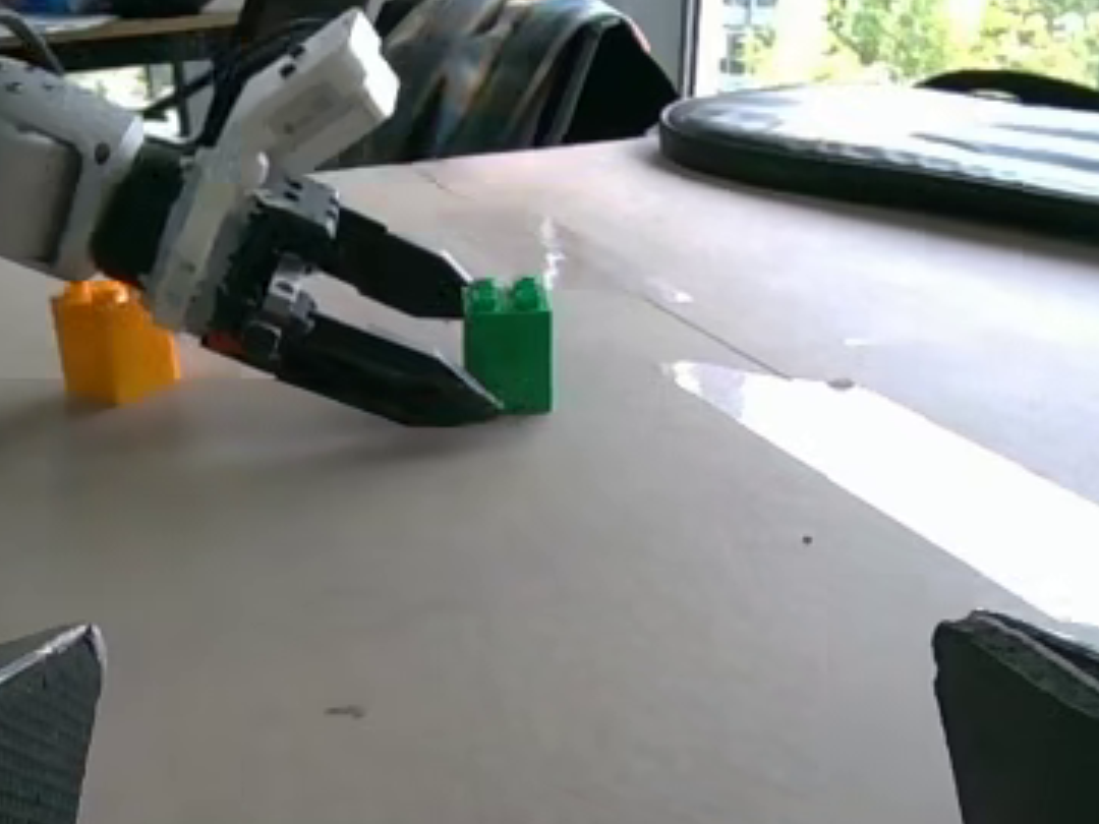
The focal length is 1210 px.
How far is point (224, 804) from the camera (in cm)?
24.8
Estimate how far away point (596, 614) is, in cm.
30.3
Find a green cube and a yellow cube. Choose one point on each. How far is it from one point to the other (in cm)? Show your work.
Green cube: at (508, 318), depth: about 40.5 cm
Yellow cube: at (114, 349), depth: about 43.5 cm
Difference in the image plane: about 13.9 cm
Depth difference = 43.5 - 40.5 = 3.0 cm
Total distance = sqrt(difference in the image plane^2 + depth difference^2) = sqrt(13.9^2 + 3.0^2) = 14.2 cm
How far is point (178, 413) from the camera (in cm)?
43.3
